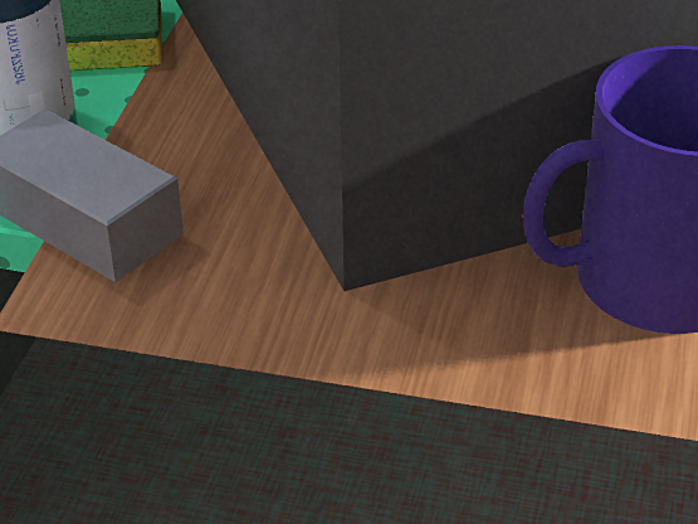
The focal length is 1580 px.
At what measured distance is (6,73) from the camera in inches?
33.48

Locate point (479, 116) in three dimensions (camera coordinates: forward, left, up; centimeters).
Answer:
(76.5, -6.4, 7.1)

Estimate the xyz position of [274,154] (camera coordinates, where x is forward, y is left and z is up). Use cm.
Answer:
(87.2, 4.1, 5.9)

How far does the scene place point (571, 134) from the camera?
795mm

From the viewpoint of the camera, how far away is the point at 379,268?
803 mm

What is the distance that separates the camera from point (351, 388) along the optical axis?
1773 millimetres

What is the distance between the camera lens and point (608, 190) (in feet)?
2.45

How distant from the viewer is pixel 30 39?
2.772ft

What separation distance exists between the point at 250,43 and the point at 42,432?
37.81 inches

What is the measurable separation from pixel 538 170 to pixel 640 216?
0.05 meters

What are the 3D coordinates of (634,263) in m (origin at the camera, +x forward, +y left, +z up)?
(0.757, -0.138, -0.001)

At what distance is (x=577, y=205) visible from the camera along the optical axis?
82.8 cm

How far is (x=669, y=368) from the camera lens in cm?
75.8

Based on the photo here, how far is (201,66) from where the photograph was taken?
3.161 ft
